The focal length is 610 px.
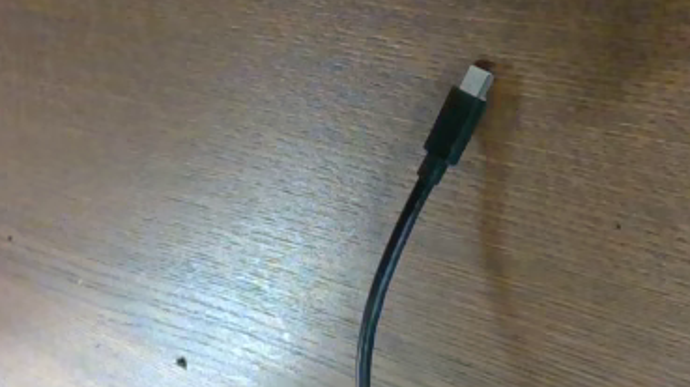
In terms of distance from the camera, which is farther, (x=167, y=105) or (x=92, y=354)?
(x=92, y=354)

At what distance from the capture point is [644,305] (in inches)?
5.88

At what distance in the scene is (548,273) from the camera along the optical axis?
163mm

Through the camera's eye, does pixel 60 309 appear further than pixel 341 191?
Yes

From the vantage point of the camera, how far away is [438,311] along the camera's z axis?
0.190 meters

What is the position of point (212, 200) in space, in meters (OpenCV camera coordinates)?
(-0.049, 0.003, 0.238)

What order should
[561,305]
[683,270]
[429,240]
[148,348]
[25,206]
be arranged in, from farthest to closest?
1. [25,206]
2. [148,348]
3. [429,240]
4. [561,305]
5. [683,270]

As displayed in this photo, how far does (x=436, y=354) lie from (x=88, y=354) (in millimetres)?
223

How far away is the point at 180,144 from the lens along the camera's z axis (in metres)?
0.239

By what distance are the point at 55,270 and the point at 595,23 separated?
292 millimetres

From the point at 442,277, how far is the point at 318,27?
0.084 m

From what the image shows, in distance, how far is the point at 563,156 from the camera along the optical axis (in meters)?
0.151

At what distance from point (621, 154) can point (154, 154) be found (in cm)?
17.8

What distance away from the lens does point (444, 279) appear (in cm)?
18.5

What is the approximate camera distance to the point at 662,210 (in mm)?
140

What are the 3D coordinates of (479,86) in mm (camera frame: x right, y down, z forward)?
(35, -27, 156)

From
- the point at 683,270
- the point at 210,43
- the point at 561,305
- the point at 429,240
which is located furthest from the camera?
the point at 210,43

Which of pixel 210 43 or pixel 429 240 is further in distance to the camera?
pixel 210 43

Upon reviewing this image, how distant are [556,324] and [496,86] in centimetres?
6.9

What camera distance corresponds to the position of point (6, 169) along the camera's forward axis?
0.323 meters

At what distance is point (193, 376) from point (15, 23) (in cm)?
17.0

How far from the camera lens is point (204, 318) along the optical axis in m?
0.266

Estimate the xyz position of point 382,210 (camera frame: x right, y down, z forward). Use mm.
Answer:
(12, 5, 191)
